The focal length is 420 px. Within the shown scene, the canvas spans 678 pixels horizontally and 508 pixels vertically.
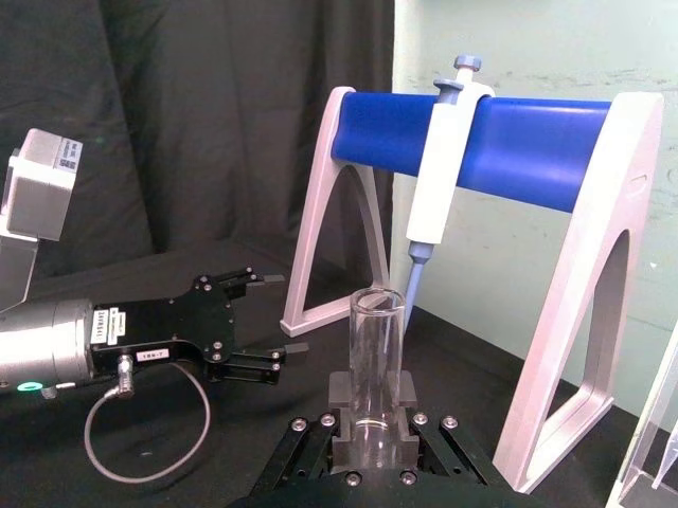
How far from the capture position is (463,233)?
82.5 centimetres

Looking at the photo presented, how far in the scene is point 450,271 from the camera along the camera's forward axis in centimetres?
87.5

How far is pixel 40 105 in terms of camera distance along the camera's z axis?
54.1 centimetres

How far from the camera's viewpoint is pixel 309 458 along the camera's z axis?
0.120 m

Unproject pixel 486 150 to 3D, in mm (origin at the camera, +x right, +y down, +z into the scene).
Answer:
(109, -77, 306)

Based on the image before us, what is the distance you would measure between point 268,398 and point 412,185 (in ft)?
2.095

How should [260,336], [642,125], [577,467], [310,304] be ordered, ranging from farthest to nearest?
[310,304] → [260,336] → [577,467] → [642,125]

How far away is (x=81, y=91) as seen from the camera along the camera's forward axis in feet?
1.844

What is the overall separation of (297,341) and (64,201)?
0.330 metres

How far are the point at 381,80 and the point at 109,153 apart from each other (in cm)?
49.2

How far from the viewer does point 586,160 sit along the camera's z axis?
0.835 ft

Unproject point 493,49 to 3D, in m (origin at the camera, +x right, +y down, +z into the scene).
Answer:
(0.251, -0.335, 0.673)

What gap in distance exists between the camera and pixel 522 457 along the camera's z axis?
0.977 ft

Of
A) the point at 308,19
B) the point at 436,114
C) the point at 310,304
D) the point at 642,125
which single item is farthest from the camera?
the point at 308,19

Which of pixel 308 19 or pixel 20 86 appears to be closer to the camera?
pixel 20 86

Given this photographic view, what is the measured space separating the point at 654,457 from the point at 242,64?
2.342ft

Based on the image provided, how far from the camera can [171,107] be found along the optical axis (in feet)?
2.117

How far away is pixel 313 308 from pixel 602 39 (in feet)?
1.746

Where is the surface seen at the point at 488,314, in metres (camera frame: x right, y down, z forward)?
(0.302, 0.121, 0.836)

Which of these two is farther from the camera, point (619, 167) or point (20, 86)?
point (20, 86)

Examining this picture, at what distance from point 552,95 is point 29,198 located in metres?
0.672

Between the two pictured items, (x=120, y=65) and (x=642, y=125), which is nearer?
(x=642, y=125)

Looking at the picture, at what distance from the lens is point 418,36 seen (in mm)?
768
